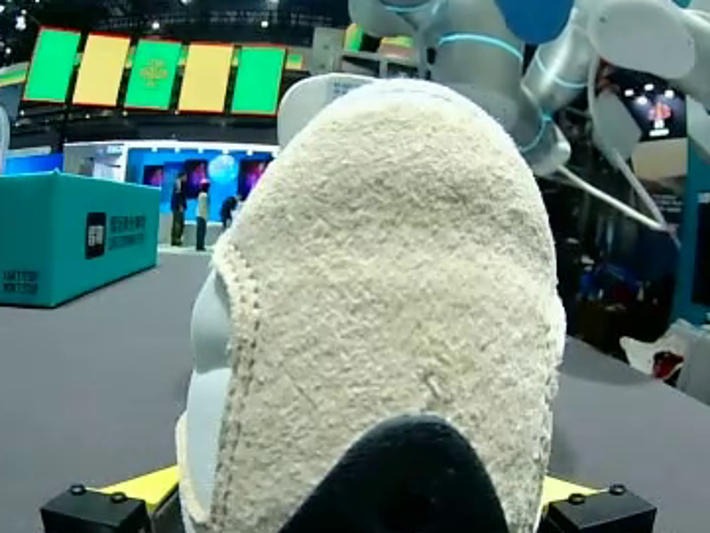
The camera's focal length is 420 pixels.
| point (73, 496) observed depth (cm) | 6.1 |
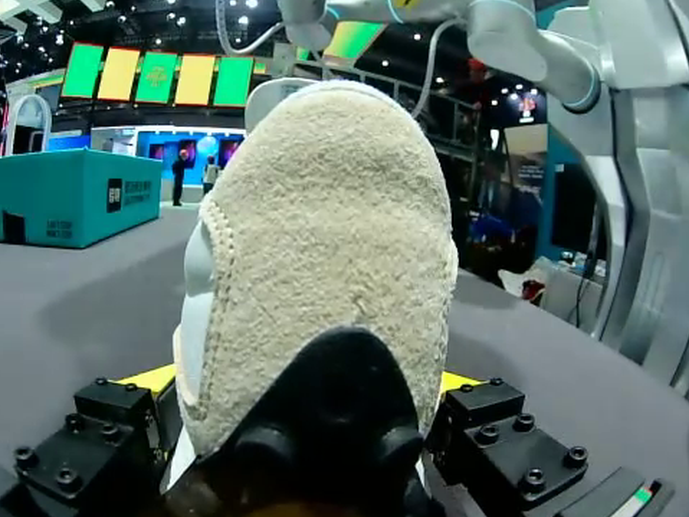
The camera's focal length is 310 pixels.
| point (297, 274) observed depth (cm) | 6.0 |
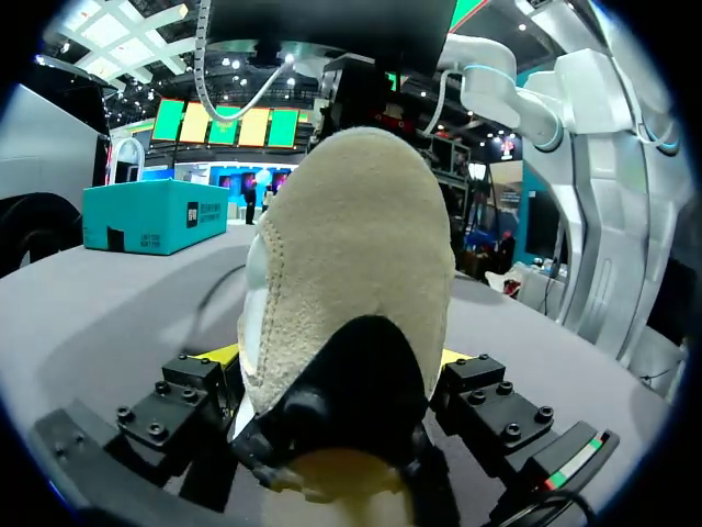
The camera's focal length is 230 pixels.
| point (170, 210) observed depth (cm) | 32.7 |
